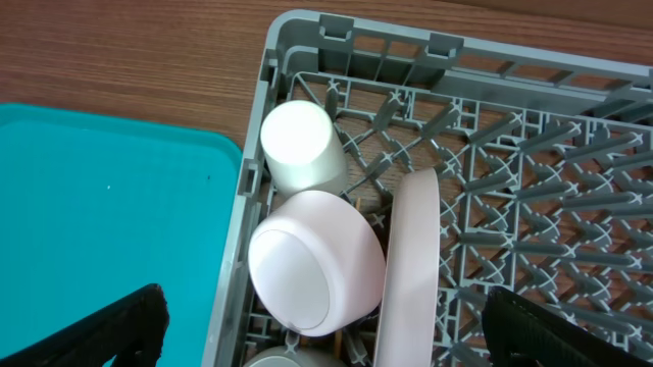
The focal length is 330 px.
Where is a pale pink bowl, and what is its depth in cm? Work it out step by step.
Pixel: (315, 260)
Edges: (281, 206), (350, 323)
Apparent size = √((350 − 281)² + (323 − 206)²) = 136 px
Actual size ≈ 10.2 cm
Distance = focal length × actual size / apparent size = 330 × 10.2 / 136 = 24.7 cm
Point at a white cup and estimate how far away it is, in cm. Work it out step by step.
Pixel: (299, 146)
Edges: (266, 162), (339, 138)
Apparent size = √((339 − 266)² + (162 − 138)²) = 77 px
Actual size ≈ 6.2 cm
Distance = focal length × actual size / apparent size = 330 × 6.2 / 77 = 26.6 cm
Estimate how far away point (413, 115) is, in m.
0.368
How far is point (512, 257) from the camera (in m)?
0.338
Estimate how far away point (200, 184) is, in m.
0.356
